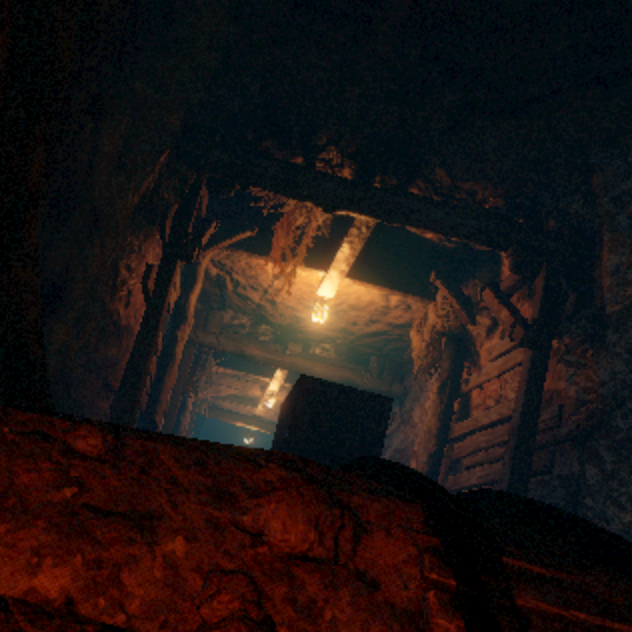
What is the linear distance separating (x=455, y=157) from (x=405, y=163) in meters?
0.58

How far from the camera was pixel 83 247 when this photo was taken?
5694 millimetres

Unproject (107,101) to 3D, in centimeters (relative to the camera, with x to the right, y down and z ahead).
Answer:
(-161, -161, 502)

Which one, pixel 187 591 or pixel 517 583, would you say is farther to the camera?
pixel 517 583

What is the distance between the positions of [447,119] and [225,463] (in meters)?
5.98

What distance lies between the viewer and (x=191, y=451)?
2.31m

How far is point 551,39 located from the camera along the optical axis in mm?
6352

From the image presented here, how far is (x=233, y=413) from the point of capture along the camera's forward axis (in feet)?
64.2

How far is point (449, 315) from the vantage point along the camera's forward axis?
1063 centimetres

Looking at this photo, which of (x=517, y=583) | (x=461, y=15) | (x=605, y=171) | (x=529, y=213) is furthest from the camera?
(x=529, y=213)

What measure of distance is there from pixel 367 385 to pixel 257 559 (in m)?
11.6

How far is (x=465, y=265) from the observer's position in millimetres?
10043

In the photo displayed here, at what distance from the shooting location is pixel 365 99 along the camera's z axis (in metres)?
7.43

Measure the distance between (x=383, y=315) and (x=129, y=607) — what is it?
10.5 m

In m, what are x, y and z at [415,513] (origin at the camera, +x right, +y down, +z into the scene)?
(0.36, 0.75, 2.42)

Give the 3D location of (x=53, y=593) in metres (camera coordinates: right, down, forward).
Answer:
(-0.76, 0.80, 1.66)

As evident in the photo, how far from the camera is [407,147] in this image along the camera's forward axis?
796cm

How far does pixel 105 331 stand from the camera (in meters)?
7.60

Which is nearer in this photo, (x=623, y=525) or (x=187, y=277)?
(x=623, y=525)

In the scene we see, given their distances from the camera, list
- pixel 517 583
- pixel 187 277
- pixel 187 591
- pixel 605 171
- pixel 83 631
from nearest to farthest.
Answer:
pixel 83 631
pixel 187 591
pixel 517 583
pixel 605 171
pixel 187 277

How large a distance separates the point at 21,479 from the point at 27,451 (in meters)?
0.13

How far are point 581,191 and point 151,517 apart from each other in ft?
23.6
